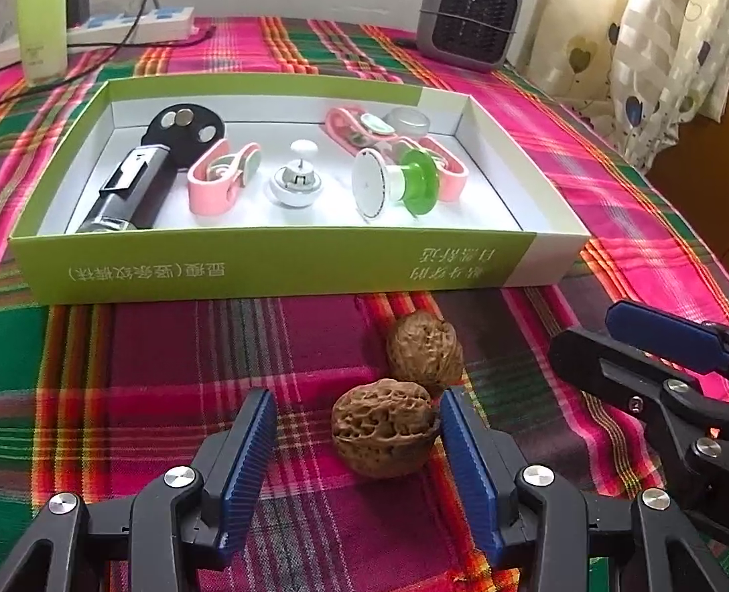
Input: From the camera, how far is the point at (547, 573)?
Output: 5.0 centimeters
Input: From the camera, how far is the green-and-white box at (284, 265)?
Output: 14.3 centimeters
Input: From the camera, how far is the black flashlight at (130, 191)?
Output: 14.5 centimeters
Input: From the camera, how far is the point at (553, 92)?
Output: 65.4 centimeters
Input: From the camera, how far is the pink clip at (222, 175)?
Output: 17.4 centimeters
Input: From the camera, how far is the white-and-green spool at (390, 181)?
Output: 17.6 centimeters
